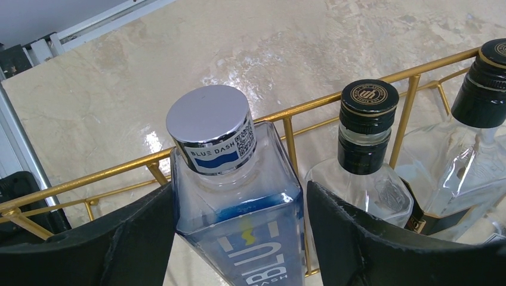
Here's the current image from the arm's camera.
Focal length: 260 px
**Question:** Left or right of the claw is the rack at column 413, row 71?
**Answer:** right

**Question:** Exercise: find the lateral displacement from the fingertips to the blue-labelled bottle at column 237, row 189. Measure in cm. Count right as positive.
**Answer:** -0.1

**Question:** Project the fingertip-to-rack at column 413, row 71 vector onto the approach axis: how long is it (cm)?
**Answer:** 5.4

